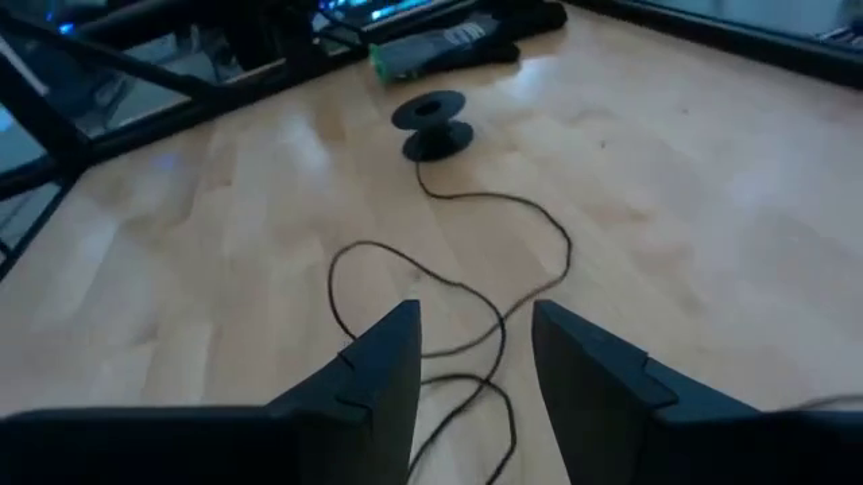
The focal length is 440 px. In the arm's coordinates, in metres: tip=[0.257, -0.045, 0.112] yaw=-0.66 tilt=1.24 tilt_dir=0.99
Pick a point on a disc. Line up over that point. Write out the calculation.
Disc: pixel (432, 121)
Spot straight below the gripper: (522, 484)
Error right in the picture ≈ -0.029 m
Error up in the picture ≈ 0.275 m
Picture right, in the arm's axes = (cos(yaw), sin(yaw)) = (cos(-0.66), sin(-0.66)) = (0.790, -0.613)
Picture up, in the arm's axes = (-sin(yaw), cos(yaw)) = (0.613, 0.790)
Move = error right × picture right + error up × picture up = -0.029 × (0.790, -0.613) + 0.275 × (0.613, 0.790) = (0.146, 0.235) m
Goal = tip + move = (0.257, -0.045) + (0.146, 0.235) = (0.403, 0.190) m
Distance to move = √(0.146² + 0.235²) = 0.277 m
Lined up before moving (within 0.02 m)? 0.277 ≥ 0.02, so no
